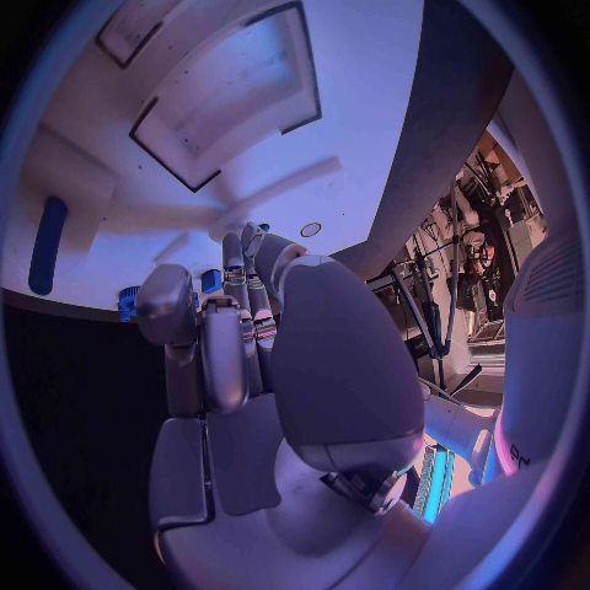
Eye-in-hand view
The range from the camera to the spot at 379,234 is 24.9cm.
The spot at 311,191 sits 11.7cm from the camera.
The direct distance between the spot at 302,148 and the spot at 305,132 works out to 1.0cm.
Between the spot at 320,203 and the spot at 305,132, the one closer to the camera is the spot at 305,132.
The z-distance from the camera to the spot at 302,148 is 8.8cm.
